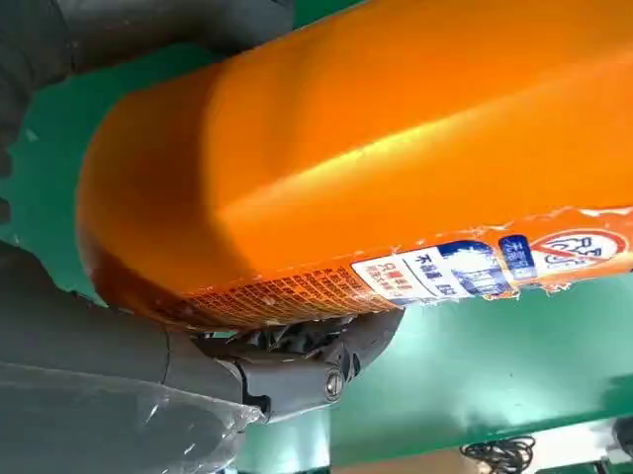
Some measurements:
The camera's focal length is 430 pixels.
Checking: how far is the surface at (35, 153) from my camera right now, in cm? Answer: It's about 14.9 centimetres away.
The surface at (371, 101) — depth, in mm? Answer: About 78 millimetres from the camera.
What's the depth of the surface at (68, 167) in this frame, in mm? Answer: Roughly 155 millimetres from the viewpoint.
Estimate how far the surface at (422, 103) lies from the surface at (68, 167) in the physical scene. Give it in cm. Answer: Close to 13.7 centimetres.
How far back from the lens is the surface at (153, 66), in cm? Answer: 12.8 centimetres, roughly.
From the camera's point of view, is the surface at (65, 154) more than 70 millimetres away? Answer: yes
